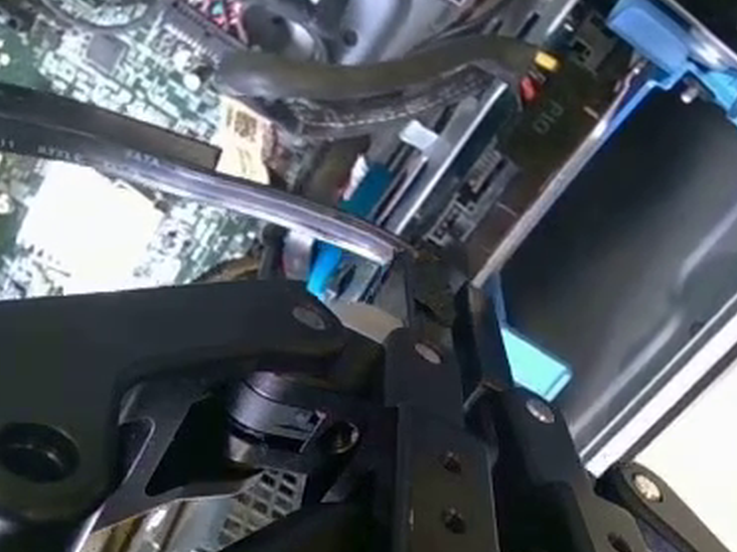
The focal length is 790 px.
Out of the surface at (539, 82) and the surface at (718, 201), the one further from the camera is the surface at (718, 201).
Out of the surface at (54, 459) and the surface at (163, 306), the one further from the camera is the surface at (163, 306).
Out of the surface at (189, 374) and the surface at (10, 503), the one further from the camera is the surface at (189, 374).
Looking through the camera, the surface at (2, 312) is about 0.083 meters away.
